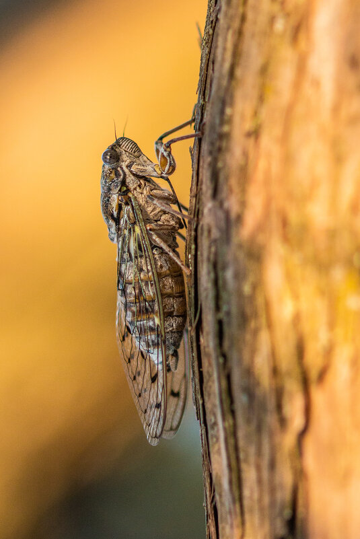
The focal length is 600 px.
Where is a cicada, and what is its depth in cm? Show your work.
Location: (147, 280)
Edges: (133, 140), (157, 442)
Span in pixels = √((157 − 133)² + (442 − 140)²) = 303 px
True span ≈ 3.6 cm
Depth = focal length × true span / span in pixels = 600 × 3.6 / 303 = 7.1 cm
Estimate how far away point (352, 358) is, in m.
0.043
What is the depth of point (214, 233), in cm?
4.7
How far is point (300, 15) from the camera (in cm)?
4.4
